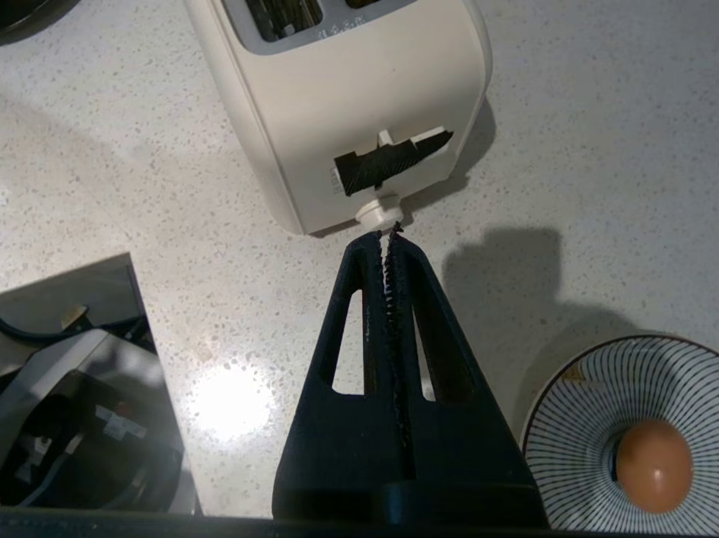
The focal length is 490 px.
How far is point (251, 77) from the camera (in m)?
0.216
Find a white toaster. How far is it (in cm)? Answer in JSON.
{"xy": [351, 77], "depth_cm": 21.7}
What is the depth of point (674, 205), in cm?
38.1
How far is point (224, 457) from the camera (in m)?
0.360
